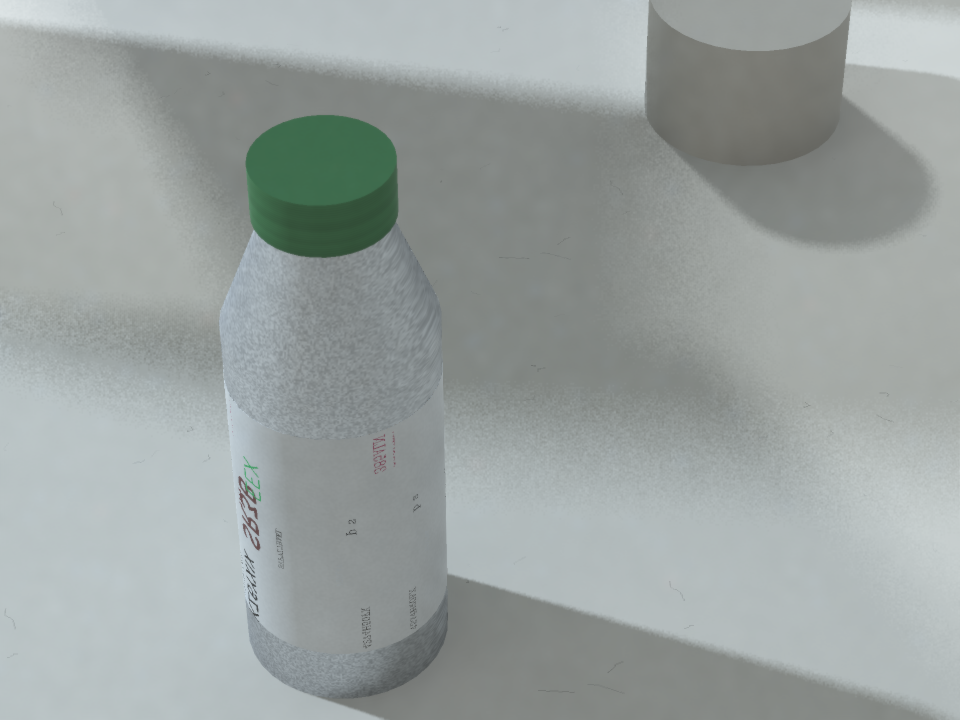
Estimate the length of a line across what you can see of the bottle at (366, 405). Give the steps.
Physical span ≈ 4.5 cm
Edge pixels: (227, 409), (443, 403)
Span in pixels = √((443 - 227)² + (409 - 403)²) = 216 px
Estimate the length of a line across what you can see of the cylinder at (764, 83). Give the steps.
Physical span ≈ 5.6 cm
Edge pixels: (645, 83), (842, 83)
Span in pixels = 842 - 645 = 197 px
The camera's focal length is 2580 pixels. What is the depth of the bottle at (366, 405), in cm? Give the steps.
Depth = focal length · physical span / span in pixels = 2580 · 4.5 / 216 = 53.8 cm
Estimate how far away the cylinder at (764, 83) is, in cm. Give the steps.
Depth = focal length · physical span / span in pixels = 2580 · 5.6 / 197 = 73.3 cm
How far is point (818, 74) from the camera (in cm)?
71.9
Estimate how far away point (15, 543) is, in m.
0.621
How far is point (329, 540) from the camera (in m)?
0.549
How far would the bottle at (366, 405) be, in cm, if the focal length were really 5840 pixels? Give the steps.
Depth = focal length · physical span / span in pixels = 5840 · 4.5 / 216 = 121.7 cm
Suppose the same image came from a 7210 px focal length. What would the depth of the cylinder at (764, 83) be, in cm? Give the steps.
Depth = focal length · physical span / span in pixels = 7210 · 5.6 / 197 = 205.0 cm
